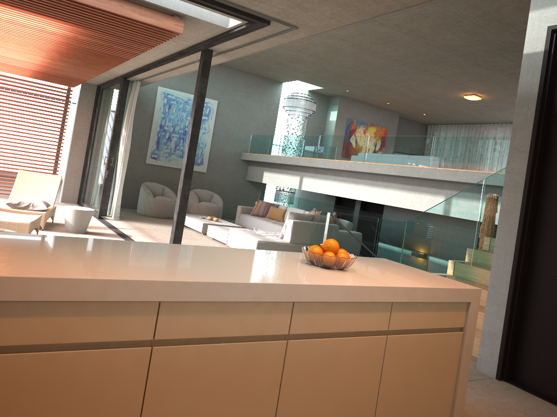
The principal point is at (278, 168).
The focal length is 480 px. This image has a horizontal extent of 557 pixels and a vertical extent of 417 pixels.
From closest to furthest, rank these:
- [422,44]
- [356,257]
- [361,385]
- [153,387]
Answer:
[153,387] → [361,385] → [356,257] → [422,44]

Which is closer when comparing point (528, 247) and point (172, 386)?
point (172, 386)

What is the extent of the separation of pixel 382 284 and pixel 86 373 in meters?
1.41

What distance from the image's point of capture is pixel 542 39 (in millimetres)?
4072

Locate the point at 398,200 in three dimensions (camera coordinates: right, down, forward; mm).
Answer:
(2257, 608, 9006)

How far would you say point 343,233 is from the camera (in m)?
7.72

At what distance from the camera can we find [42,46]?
725 centimetres

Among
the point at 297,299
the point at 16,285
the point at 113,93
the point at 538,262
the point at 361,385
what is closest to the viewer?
the point at 16,285

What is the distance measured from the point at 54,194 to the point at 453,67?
8.24m

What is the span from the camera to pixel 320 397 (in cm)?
224

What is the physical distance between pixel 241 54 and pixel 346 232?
327 centimetres

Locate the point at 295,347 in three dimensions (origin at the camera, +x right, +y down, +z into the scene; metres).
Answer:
(0.08, 0.80, 2.15)

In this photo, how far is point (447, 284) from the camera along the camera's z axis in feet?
9.07

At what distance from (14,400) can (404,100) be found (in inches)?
545

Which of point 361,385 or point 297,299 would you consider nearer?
point 297,299

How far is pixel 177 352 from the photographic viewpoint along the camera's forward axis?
185cm

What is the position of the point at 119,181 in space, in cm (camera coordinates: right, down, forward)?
(-328, 28, 993)

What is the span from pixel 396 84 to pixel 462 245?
735 cm

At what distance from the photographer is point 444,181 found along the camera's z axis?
8144mm

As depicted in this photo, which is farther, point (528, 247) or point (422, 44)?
point (422, 44)

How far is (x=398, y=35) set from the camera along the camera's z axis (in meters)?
8.74

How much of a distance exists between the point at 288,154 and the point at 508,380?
346 inches

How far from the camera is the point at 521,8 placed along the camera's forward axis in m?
6.82
